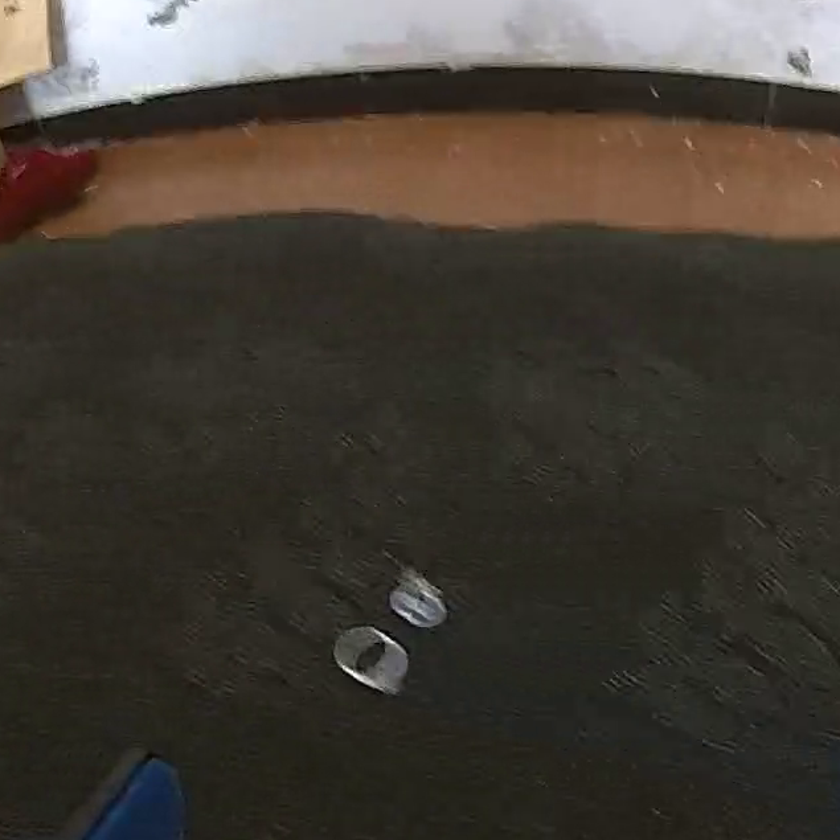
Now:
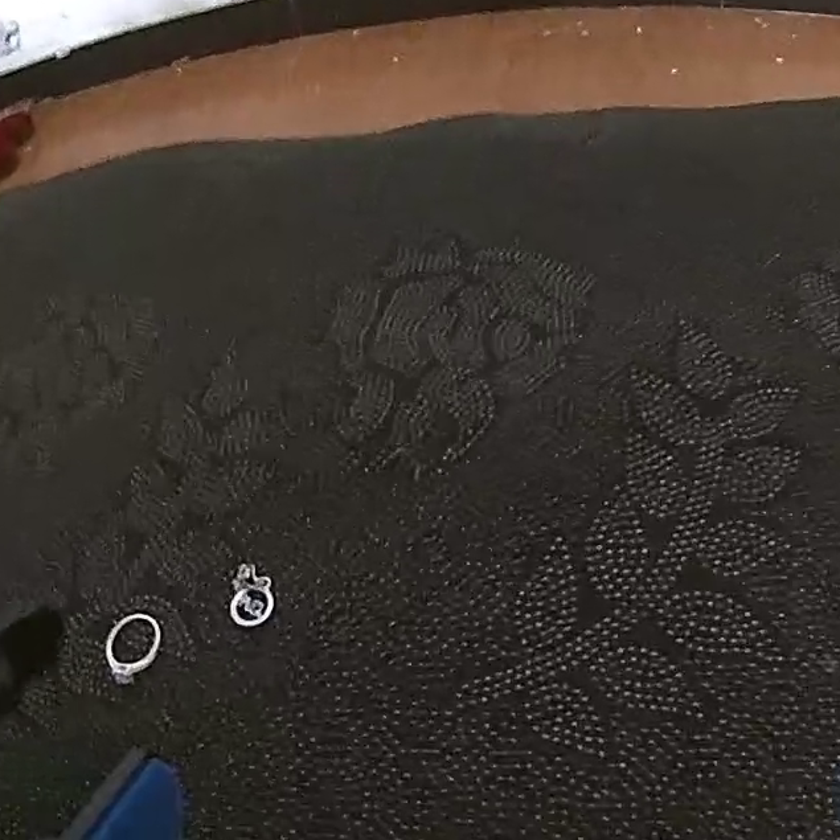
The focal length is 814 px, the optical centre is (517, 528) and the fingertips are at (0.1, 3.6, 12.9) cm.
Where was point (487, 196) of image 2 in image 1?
[599, 299]
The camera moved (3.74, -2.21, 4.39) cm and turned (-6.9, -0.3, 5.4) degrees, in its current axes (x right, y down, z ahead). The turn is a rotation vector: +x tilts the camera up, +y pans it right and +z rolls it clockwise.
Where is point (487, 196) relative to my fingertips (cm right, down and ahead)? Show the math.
In image 1: (599, 299)
Lens distortion: large, but it mostly cancels out here
With the camera's turn undone = (599, 299) rotated by (6.9, 0.3, -5.4) degrees = (579, 182)
Disparity in x = 579 - 487 = 92 px
Pixels from centre = 579 - 517 = 62 px
Depth = (focal length * move right - pixels from centre * move ahead) / disparity = (814 * 3.74 - 62 * 4.39) / 92 = (3044.36 - 272.18) / 92 = 2772.18 / 92 = 30.1 cm
Right of the camera: about -1.2 cm
Down from the camera: about -13.1 cm
Offset = (right, down, depth) - fingertips = (-1.2, -13.1, 30.1) - (0.1, 3.6, 12.9) = (-1.3, -16.7, 17.2) cm
Would closing now pinch that exact spot? no
